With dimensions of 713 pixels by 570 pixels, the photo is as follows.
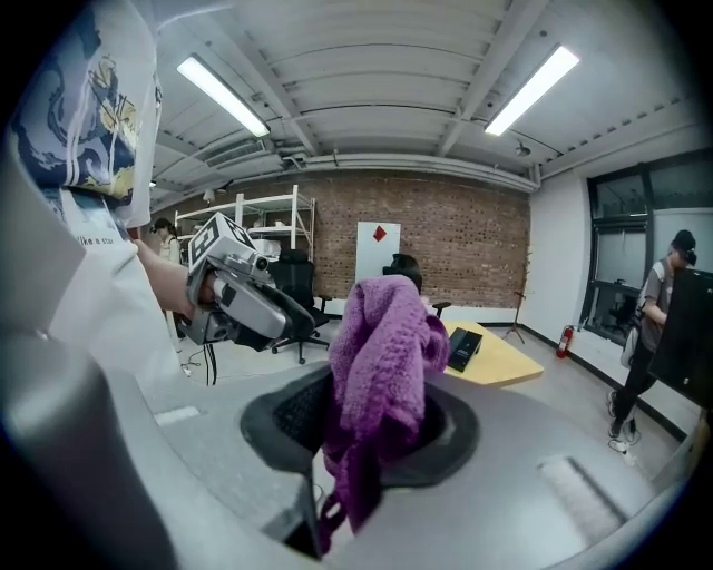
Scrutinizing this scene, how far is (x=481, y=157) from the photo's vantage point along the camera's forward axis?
1995 mm

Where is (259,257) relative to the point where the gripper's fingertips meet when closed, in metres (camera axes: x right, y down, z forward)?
(-0.129, -0.088, 0.096)

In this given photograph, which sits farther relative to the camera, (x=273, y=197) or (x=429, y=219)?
(x=429, y=219)

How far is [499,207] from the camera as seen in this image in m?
2.230

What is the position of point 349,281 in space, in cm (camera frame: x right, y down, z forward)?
(-20.4, -4.4, 265.6)

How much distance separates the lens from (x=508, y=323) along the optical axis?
8.110 feet

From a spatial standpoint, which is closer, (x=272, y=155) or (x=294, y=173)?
(x=272, y=155)

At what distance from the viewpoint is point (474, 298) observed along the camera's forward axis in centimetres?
250.1

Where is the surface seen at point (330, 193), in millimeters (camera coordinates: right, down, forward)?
(-501, -1430, 2455)

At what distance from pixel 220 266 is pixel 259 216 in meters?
3.127

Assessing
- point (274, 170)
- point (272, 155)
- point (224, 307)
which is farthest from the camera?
point (274, 170)

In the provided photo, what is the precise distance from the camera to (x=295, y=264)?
6.077ft

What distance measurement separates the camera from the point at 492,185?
219.1cm

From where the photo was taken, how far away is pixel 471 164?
181.2cm

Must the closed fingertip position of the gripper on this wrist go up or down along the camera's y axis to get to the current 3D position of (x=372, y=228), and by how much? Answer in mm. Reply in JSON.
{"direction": "up", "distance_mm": 696}

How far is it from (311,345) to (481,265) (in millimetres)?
2782

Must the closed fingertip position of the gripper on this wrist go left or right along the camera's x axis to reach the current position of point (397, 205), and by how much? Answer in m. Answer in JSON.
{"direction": "right", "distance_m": 0.536}

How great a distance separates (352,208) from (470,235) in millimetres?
1906

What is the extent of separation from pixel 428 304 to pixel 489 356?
2.076m

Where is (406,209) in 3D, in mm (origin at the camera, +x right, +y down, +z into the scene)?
(665, -1126, 2410)

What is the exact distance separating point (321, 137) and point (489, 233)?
9.794 feet

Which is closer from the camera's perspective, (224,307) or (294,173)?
(224,307)

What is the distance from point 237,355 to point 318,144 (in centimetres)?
302.7

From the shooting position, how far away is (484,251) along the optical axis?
237.2 centimetres

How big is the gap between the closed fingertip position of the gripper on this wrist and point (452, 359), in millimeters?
608

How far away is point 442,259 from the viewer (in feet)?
8.134

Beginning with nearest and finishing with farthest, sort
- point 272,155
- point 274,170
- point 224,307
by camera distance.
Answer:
point 224,307
point 272,155
point 274,170
